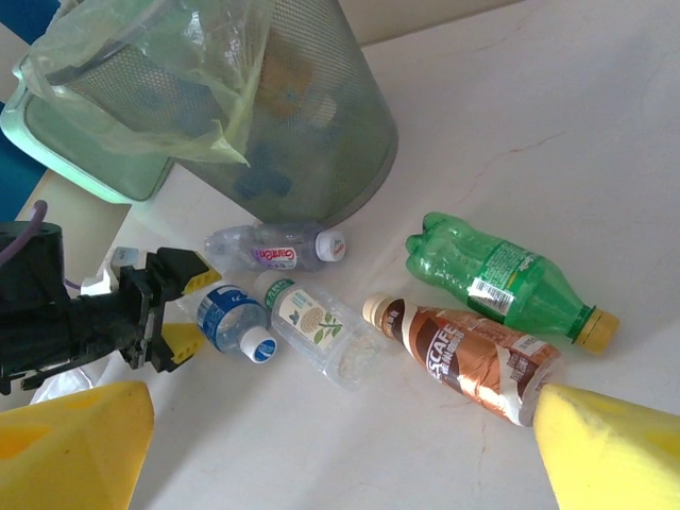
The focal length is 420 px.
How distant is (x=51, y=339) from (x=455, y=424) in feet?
1.095

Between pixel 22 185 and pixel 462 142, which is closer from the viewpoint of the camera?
pixel 462 142

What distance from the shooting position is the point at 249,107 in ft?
1.069

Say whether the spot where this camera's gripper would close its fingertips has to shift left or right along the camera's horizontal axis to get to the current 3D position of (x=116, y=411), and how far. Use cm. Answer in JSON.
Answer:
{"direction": "left", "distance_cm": 4.4}

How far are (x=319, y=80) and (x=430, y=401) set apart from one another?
0.938 ft

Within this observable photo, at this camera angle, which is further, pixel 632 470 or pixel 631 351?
pixel 631 351

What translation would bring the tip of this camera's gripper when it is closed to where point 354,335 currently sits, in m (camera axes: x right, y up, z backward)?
(0.012, -0.032, -0.247)

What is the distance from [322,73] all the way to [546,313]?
26.3 cm

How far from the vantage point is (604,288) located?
0.316 metres

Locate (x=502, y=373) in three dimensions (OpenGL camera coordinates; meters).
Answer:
(0.105, -0.076, -0.267)

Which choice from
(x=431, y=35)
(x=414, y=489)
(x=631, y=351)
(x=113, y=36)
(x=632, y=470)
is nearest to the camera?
(x=632, y=470)

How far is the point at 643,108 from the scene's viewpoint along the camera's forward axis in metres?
0.366

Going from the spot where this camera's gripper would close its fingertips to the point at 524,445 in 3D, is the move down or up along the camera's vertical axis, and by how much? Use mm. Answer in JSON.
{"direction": "down", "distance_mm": 102}

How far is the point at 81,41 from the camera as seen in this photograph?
0.260 metres

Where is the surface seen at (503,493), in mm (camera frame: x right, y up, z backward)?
(115, -166, -288)

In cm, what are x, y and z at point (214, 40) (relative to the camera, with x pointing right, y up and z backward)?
(-8.4, 14.5, -28.1)

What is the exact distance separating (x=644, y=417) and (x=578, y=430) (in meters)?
0.011

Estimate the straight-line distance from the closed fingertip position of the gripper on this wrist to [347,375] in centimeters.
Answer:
26.7

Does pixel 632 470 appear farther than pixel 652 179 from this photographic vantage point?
No

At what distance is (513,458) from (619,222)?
202 millimetres

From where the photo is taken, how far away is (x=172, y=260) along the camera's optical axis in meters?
0.420

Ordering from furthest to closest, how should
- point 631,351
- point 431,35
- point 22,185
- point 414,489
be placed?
point 22,185
point 431,35
point 414,489
point 631,351

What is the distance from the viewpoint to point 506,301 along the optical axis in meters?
0.297

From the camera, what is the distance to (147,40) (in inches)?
10.49

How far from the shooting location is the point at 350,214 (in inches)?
18.84

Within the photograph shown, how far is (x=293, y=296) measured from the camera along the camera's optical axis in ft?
1.282

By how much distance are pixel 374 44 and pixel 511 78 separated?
250 mm
